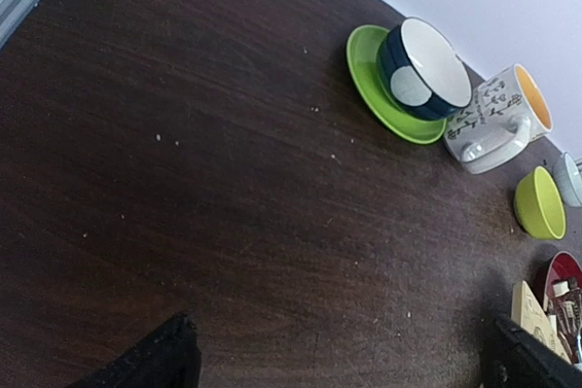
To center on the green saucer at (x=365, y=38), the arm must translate right.
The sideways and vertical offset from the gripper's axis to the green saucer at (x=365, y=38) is 27 mm to the right and 58 mm up.
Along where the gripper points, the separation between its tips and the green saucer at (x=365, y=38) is 327 mm.
